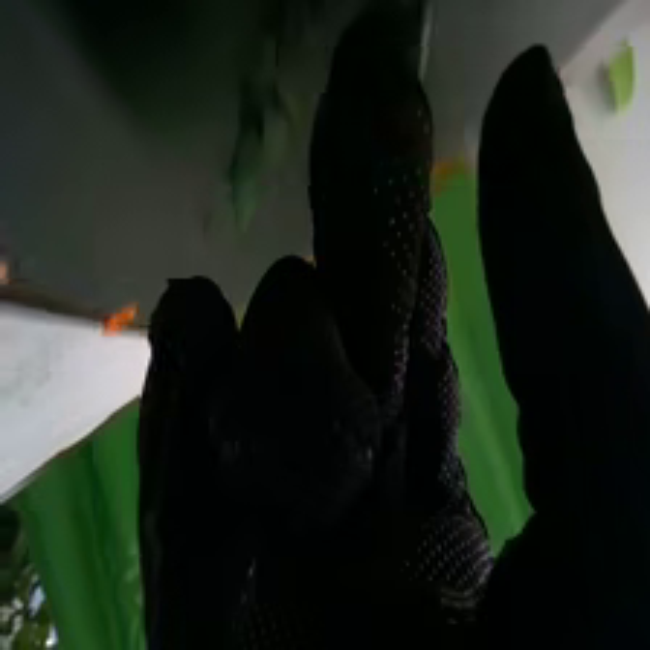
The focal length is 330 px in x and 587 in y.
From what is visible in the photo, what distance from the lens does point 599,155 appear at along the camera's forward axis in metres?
2.04

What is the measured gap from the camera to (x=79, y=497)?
1.20 m

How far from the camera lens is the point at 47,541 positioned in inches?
45.78

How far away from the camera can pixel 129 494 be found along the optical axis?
1236 millimetres

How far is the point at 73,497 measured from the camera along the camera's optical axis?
1.20 m

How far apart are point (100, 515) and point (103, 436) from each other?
0.535 ft

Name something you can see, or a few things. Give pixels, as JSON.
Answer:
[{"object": "green sprig", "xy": [251, 152]}]

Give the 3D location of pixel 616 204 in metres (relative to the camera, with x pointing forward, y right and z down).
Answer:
(2.028, 1.800, -0.415)

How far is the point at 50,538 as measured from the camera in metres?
1.17

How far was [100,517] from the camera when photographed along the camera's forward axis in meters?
1.22

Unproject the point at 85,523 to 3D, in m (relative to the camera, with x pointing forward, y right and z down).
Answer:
(1.202, -0.898, 0.419)

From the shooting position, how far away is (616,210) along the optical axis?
6.657ft
